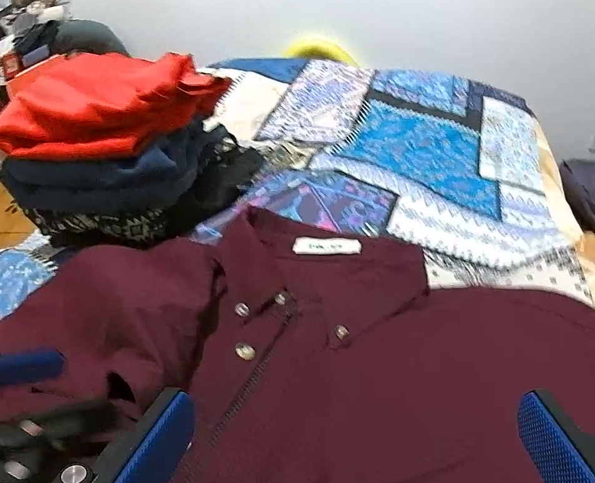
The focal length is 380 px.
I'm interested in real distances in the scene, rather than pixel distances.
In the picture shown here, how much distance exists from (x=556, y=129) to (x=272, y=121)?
4.330 feet

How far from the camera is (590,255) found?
342 millimetres

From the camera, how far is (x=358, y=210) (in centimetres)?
43.6

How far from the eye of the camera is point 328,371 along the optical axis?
0.264 meters

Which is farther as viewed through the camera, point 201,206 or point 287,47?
point 287,47

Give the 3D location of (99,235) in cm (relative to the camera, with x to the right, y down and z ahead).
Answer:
(-25.1, -1.4, 44.1)

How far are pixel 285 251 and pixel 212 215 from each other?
0.394 feet

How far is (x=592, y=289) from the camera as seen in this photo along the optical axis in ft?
0.938

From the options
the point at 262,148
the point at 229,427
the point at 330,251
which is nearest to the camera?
the point at 229,427

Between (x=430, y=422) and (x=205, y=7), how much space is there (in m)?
1.683

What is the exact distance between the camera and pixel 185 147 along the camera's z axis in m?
0.427

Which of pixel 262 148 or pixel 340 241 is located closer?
pixel 340 241

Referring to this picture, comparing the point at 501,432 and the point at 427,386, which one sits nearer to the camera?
the point at 501,432

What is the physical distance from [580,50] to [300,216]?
4.820 ft

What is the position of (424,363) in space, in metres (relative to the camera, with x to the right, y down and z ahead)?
(0.089, 0.085, 0.251)

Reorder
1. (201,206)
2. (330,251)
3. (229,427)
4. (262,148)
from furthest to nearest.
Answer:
1. (262,148)
2. (201,206)
3. (330,251)
4. (229,427)

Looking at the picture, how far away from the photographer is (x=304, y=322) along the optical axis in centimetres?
31.0

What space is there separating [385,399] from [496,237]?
29.4 cm

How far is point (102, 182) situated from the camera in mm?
370

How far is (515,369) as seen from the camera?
0.220 metres

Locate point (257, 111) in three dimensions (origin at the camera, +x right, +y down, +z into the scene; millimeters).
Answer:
(-82, -251, 716)

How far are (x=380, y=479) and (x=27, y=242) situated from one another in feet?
1.892

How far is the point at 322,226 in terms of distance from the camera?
416mm
